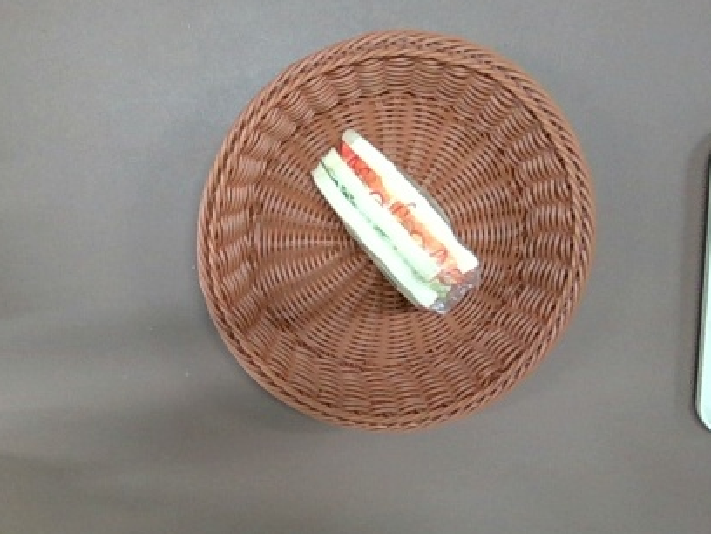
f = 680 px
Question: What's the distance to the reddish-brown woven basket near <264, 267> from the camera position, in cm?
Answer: 54.8

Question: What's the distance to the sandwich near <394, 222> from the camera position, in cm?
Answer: 45.7

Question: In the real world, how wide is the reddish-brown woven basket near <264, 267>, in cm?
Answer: 29.1

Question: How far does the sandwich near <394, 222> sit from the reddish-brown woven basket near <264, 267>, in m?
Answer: 0.129

